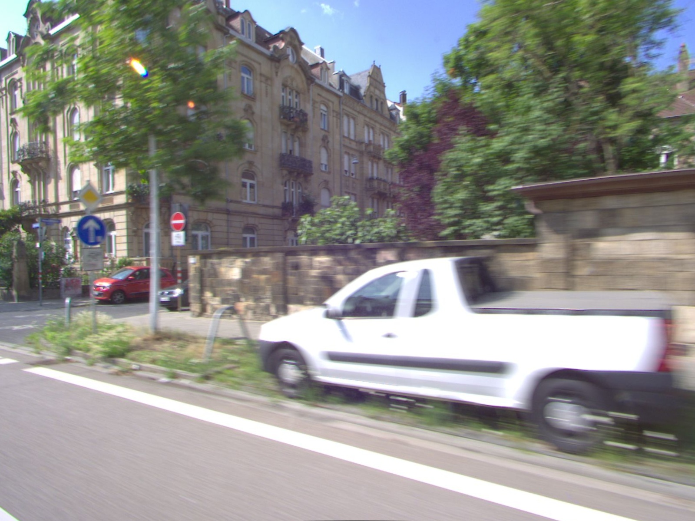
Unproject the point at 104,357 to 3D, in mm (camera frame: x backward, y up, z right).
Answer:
(-7058, -1538, -3981)

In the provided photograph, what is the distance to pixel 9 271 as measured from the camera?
19183mm

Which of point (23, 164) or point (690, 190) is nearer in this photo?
point (690, 190)

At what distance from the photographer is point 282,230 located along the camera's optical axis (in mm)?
32772

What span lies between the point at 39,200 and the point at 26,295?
1554cm

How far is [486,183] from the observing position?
11203 millimetres

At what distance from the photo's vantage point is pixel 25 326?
1142cm

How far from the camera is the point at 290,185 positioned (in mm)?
33782

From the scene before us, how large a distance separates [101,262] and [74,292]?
1409 centimetres

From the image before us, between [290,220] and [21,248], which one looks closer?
[21,248]

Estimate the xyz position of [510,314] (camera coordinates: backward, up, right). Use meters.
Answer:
(-3.66, -0.46, 1.41)

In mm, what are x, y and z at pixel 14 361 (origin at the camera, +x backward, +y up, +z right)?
(-7140, -1613, -5515)

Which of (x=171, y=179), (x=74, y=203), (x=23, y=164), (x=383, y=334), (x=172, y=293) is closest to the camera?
(x=383, y=334)

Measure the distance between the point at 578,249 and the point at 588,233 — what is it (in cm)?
29

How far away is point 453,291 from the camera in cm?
395

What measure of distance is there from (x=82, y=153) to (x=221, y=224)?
67.0ft

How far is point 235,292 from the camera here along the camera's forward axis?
11.3m

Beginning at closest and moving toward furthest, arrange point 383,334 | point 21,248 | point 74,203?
point 383,334 < point 21,248 < point 74,203

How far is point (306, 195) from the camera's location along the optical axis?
115 ft

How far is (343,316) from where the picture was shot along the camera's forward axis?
4.57 meters

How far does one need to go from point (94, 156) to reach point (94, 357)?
3542mm

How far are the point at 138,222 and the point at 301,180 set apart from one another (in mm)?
13651

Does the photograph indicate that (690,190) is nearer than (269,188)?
Yes
